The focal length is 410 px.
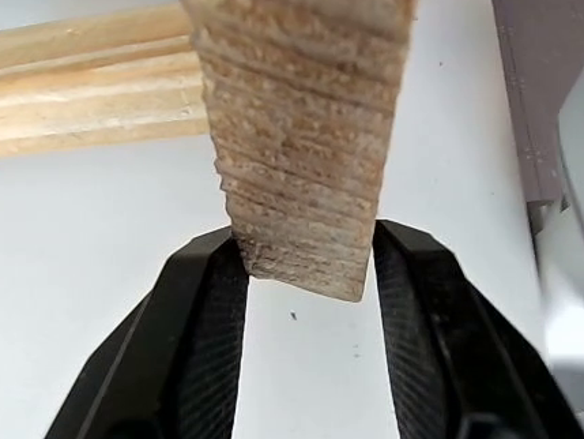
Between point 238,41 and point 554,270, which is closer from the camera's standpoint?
point 238,41

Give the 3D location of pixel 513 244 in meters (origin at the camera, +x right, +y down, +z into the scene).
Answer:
(0.129, 0.014, 0.238)

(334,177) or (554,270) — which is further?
(554,270)

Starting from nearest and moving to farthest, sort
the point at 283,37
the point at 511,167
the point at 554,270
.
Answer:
1. the point at 283,37
2. the point at 554,270
3. the point at 511,167

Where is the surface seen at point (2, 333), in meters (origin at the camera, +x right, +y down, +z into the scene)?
(-0.106, 0.041, 0.154)

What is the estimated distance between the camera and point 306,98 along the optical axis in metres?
0.062

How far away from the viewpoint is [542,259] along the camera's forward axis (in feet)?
0.749

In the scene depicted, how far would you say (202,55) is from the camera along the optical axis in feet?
0.197

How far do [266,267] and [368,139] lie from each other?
4.2cm

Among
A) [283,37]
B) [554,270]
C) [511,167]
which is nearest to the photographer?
[283,37]

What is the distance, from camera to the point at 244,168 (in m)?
0.073

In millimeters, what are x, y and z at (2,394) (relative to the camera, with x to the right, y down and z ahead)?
(-98, 59, 143)

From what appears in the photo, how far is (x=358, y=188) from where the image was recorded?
0.235ft

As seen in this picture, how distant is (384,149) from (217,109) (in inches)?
1.08

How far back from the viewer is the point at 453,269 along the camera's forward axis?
0.071 meters

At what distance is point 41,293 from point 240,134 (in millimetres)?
138

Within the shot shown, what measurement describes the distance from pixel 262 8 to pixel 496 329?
5.7 centimetres

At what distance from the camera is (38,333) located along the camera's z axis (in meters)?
0.157

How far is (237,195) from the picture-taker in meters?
0.078

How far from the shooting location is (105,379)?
61 millimetres

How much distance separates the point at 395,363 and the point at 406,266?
2.0 centimetres

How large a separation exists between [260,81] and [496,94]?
0.333 m
